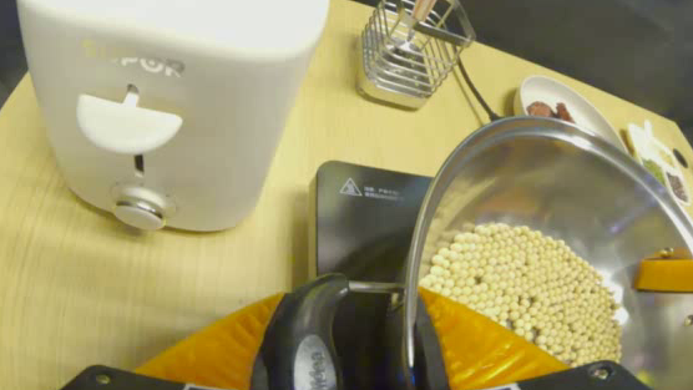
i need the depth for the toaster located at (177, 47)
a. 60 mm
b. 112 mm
b. 112 mm
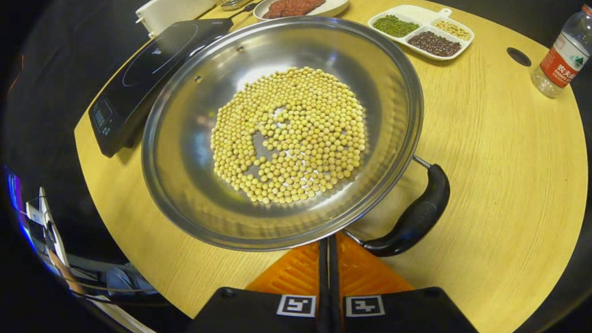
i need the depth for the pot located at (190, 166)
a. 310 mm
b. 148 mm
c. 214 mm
c. 214 mm
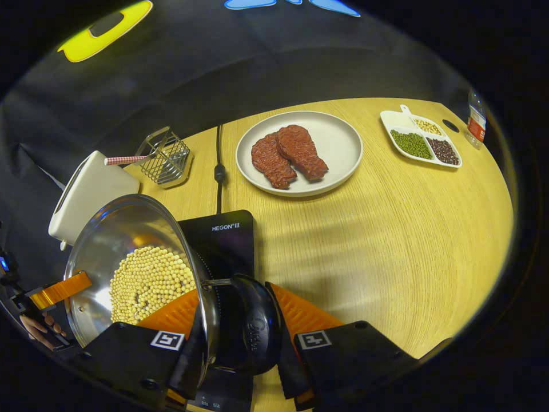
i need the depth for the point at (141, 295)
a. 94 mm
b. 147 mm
b. 147 mm
